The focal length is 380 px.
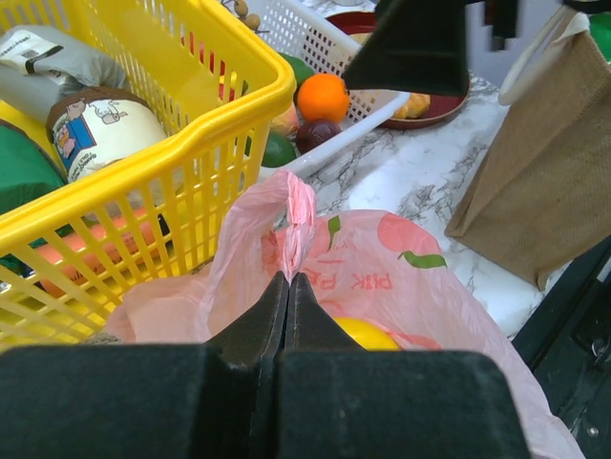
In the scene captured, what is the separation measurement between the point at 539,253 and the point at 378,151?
0.259m

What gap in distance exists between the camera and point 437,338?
0.315m

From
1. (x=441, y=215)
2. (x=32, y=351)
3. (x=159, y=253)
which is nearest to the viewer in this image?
(x=32, y=351)

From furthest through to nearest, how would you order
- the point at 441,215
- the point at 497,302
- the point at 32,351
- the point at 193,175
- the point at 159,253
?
the point at 441,215 → the point at 497,302 → the point at 159,253 → the point at 193,175 → the point at 32,351

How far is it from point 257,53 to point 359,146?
0.321 meters

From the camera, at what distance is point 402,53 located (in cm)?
21.1

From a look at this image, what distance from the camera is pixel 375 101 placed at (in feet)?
1.748

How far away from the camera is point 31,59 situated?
16.22 inches

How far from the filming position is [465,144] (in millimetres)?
605

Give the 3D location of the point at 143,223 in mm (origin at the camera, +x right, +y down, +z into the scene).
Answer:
(-130, -9, 294)

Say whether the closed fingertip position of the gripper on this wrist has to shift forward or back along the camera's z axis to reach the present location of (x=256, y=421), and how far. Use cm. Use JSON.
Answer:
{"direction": "back", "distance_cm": 9.2}

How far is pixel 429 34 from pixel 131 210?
8.34 inches

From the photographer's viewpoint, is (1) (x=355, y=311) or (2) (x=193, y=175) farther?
(1) (x=355, y=311)

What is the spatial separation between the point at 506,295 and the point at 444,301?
20.9cm

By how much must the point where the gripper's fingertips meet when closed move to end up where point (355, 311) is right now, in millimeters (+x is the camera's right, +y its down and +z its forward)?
(50, 53, 198)

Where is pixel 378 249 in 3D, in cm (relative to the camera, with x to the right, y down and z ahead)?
(6.5, 1.4, 34.3)

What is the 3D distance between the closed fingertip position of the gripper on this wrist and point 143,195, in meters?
0.147

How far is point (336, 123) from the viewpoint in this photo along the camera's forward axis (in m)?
0.535

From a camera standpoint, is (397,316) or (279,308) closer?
(279,308)

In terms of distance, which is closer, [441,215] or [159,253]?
[159,253]

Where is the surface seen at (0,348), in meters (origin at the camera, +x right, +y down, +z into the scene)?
(-0.229, 0.085, 0.275)

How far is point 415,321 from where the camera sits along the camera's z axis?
0.327m

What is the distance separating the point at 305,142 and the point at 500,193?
24.7 centimetres

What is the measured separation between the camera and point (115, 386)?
1.22 inches

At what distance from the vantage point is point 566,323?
466mm

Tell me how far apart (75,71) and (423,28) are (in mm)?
397

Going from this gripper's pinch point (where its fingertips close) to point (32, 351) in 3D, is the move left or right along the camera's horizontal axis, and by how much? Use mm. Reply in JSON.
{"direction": "left", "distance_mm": 19}
